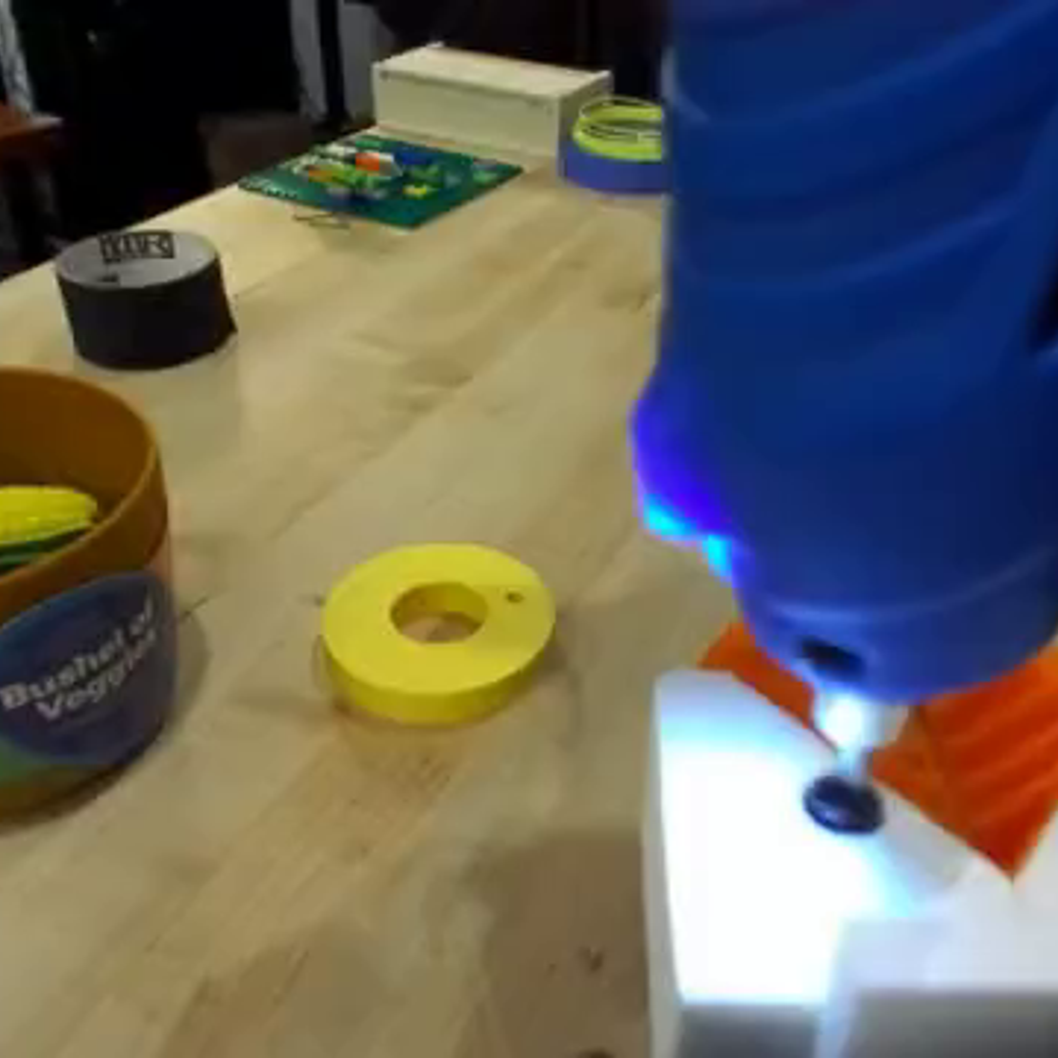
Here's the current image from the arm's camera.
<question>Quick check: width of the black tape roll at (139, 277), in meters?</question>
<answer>0.08 m</answer>
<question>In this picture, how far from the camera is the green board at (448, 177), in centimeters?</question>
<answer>85 cm</answer>
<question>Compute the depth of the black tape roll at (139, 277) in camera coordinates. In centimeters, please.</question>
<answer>58 cm</answer>
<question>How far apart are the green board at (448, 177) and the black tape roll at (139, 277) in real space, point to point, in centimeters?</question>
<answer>33 cm</answer>
